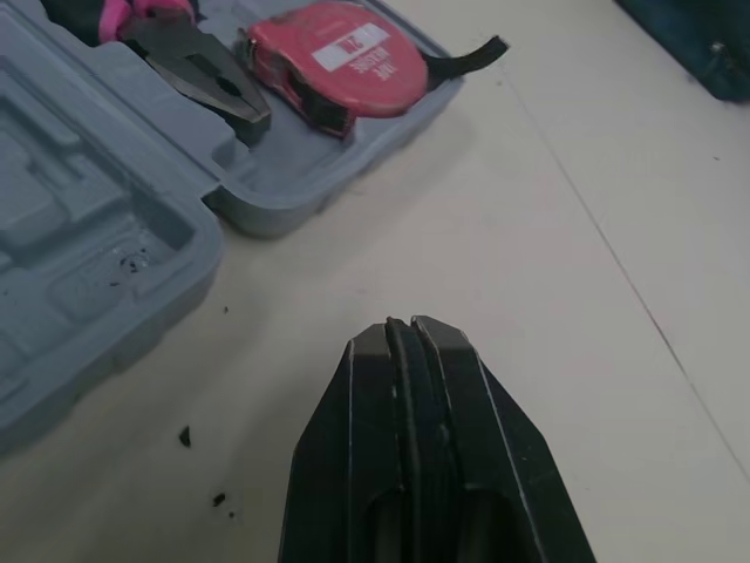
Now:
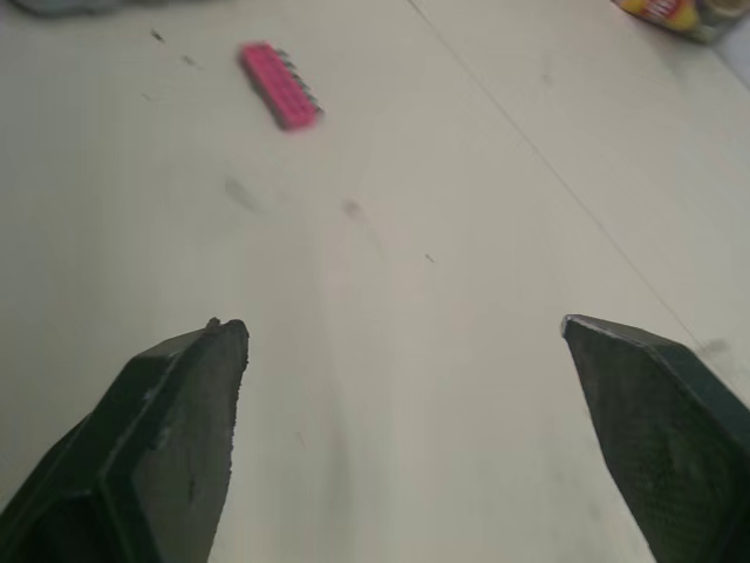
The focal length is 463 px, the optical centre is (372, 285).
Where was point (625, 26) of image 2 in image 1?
out of view
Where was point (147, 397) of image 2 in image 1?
on the gripper
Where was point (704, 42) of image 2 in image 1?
out of view
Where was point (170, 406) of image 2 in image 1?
on the gripper
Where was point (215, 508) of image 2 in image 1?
on the gripper
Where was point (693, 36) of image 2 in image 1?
out of view
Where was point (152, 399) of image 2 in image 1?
on the gripper
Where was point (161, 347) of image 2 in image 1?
on the gripper
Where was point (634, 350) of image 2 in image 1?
on the gripper
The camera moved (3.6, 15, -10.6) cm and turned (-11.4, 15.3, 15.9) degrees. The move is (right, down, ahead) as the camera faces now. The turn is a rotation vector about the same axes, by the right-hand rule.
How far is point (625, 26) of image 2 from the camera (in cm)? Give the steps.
In image 1: out of view, so can't triangulate
Depth by eye: about 45.0 cm
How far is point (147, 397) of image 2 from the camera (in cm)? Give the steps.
In image 1: it moves with the camera, so can't triangulate
Depth by eye: about 6.2 cm
